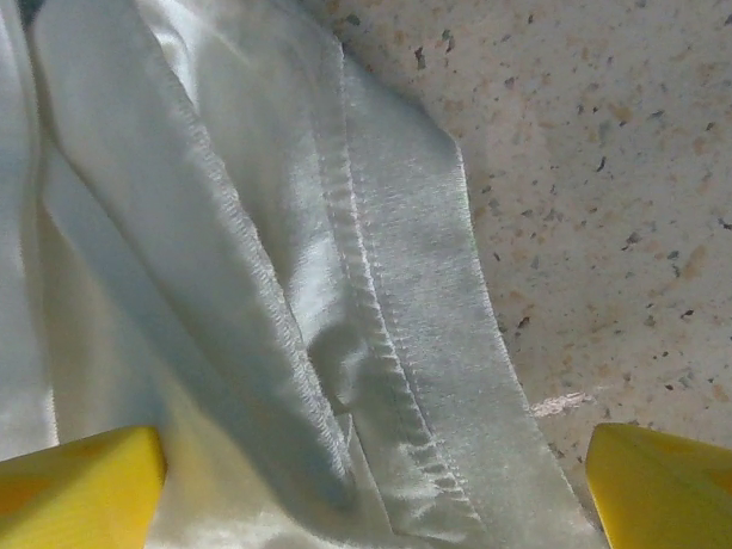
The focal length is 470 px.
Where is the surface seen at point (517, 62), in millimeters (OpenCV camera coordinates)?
(32, -44, 97)

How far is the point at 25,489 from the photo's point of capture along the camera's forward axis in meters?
0.07

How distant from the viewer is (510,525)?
11.9 cm

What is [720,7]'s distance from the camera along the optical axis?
0.09 meters

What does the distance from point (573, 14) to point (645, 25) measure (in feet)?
0.05

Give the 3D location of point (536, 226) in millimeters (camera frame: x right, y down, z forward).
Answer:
(38, -11, 105)

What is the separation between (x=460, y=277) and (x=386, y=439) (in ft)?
0.14

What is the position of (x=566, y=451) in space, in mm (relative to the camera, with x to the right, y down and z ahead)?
(51, 45, 118)

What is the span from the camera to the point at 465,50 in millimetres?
98

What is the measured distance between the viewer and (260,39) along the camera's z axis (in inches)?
3.87

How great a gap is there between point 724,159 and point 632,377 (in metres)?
0.05

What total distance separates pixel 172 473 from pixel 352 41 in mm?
102

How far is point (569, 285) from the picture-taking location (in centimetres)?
10.7

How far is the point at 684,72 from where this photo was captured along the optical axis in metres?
0.09

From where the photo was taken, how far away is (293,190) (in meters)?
0.10

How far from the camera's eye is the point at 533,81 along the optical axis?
0.321 ft

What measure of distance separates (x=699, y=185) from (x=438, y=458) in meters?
0.09

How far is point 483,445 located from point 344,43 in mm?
99
